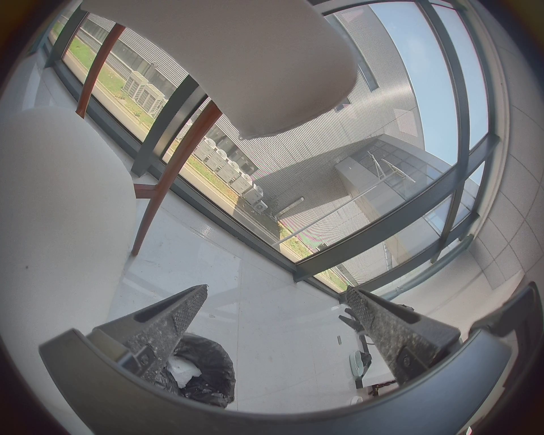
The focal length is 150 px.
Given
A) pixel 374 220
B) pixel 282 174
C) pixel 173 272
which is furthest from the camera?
pixel 374 220

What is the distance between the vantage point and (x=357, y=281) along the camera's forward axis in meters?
1.962

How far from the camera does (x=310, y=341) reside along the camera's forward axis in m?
1.055

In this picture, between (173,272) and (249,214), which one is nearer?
(173,272)

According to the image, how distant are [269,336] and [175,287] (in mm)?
649

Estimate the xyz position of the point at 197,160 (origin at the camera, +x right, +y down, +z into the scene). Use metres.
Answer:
(-0.404, -0.311, 0.726)

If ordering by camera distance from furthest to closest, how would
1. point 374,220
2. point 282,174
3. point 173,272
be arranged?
point 374,220 > point 282,174 > point 173,272

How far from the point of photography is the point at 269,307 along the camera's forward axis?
944 mm

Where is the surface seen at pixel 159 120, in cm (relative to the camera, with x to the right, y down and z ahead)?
(-44.2, -38.2, 42.7)

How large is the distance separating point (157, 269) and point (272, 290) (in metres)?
0.842

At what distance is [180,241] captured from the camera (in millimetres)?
665

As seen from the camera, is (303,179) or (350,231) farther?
(350,231)

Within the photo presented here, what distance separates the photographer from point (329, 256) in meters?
1.273

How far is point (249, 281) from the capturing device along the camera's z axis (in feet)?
3.060

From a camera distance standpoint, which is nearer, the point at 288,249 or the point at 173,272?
the point at 173,272

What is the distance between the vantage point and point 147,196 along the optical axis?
0.239 metres

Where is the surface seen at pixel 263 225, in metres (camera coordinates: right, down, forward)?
(-0.058, 0.058, 1.066)

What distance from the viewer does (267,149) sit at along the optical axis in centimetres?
74.1

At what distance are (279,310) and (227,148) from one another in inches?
45.30

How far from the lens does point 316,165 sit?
82.0cm

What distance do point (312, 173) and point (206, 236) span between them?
2.448 feet

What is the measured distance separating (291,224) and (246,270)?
1.523 feet

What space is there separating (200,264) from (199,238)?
6.26 inches
